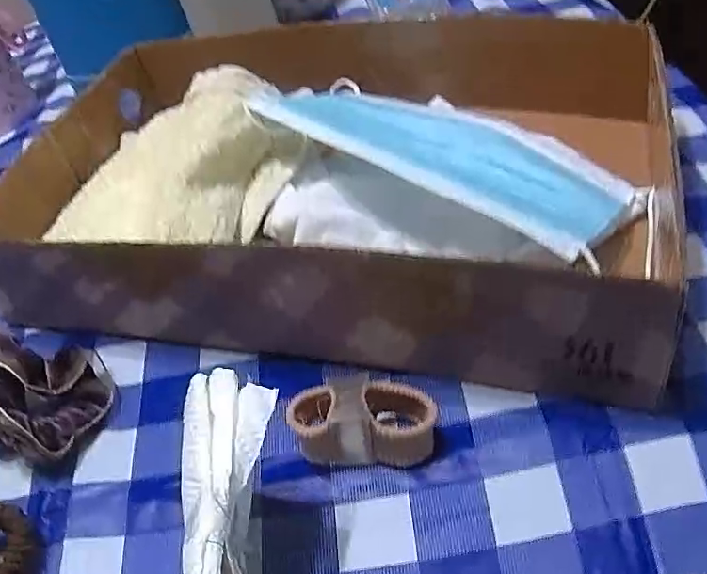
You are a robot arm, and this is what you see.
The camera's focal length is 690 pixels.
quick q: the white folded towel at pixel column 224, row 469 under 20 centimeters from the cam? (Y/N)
Y

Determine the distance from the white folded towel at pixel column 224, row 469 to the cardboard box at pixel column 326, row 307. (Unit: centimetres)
around 13 centimeters

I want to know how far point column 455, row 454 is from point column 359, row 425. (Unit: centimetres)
around 4 centimeters

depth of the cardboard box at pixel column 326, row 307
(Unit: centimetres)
around 27 centimeters

